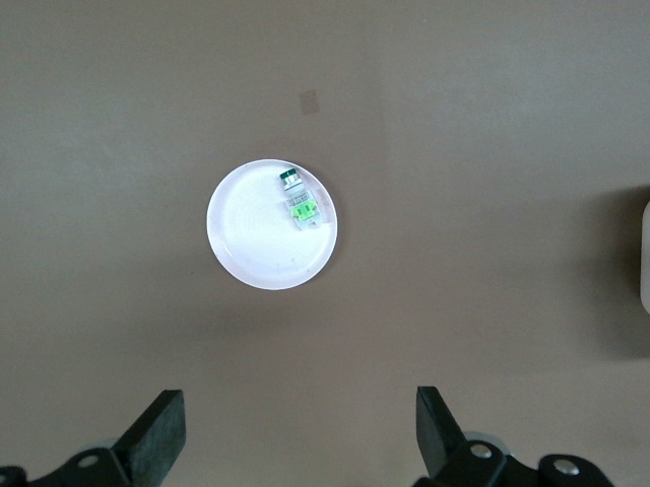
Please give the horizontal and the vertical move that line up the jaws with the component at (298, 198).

left: 3.1 centimetres, then up: 9.6 centimetres

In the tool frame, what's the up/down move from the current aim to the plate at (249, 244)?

up: 3.2 centimetres

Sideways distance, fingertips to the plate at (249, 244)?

left: 10.5 centimetres

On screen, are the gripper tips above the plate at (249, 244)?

no

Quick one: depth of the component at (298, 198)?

53.0 centimetres

